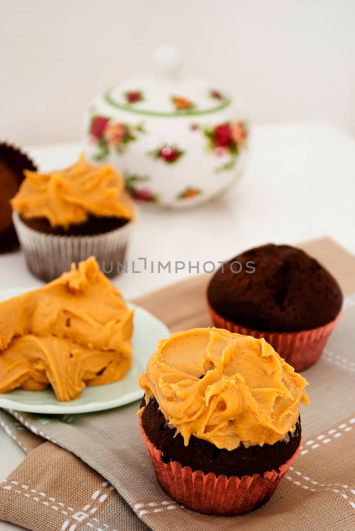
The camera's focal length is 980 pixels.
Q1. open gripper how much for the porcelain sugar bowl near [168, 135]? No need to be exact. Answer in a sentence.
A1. In reality, the porcelain sugar bowl near [168, 135] is 113 mm wide.

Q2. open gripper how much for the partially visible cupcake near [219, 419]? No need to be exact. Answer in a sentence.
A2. In reality, the partially visible cupcake near [219, 419] is 71 mm wide.

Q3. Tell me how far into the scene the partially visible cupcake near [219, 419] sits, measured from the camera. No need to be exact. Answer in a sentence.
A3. The z-distance from the camera to the partially visible cupcake near [219, 419] is 404 mm.

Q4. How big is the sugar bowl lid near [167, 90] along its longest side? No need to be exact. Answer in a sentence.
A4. The maximum extent of the sugar bowl lid near [167, 90] is roughly 86 mm.

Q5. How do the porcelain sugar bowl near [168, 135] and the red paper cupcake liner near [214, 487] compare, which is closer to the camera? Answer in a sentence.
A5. Depth-wise, of the porcelain sugar bowl near [168, 135] and the red paper cupcake liner near [214, 487], the nearer is the red paper cupcake liner.

